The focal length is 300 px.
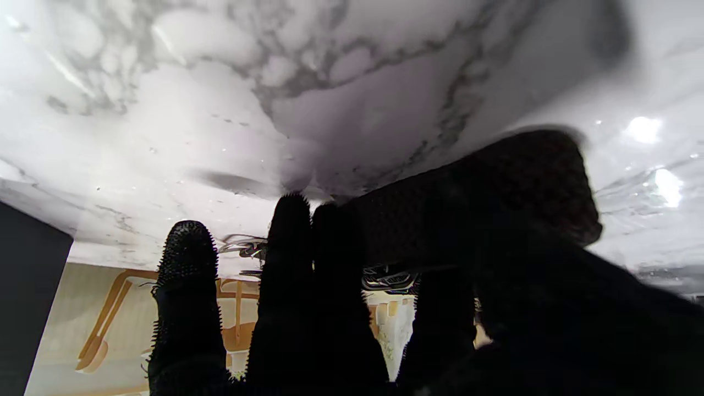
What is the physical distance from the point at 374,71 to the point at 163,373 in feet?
0.341

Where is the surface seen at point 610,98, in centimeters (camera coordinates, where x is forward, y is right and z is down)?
(7.9, 7.0, -2.7)

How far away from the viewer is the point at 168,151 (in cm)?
11.1

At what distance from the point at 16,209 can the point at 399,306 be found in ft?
3.952

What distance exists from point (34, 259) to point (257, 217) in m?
0.161

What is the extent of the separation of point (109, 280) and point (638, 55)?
65.4cm

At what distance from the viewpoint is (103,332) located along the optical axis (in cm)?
47.2

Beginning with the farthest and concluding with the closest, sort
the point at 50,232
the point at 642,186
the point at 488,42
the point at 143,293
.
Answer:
the point at 143,293
the point at 50,232
the point at 642,186
the point at 488,42

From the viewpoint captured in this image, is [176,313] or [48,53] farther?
[176,313]

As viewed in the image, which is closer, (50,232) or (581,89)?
(581,89)

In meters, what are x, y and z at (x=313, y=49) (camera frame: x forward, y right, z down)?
(0.067, -0.007, -0.034)

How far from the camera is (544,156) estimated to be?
0.083 meters

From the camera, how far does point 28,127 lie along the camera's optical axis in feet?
0.322

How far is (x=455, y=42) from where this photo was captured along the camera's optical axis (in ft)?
0.210

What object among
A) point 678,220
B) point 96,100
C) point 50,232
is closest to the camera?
point 96,100

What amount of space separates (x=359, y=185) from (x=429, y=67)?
0.066 meters

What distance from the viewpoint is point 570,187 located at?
0.081 m

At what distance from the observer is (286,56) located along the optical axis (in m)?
0.069

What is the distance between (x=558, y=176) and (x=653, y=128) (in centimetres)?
4.0

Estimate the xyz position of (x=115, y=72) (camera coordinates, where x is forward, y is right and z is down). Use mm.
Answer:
(74, -57, -32)

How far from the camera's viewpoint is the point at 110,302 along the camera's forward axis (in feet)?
1.611

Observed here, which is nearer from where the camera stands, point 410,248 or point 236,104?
point 236,104

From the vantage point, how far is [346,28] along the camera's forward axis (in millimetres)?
62
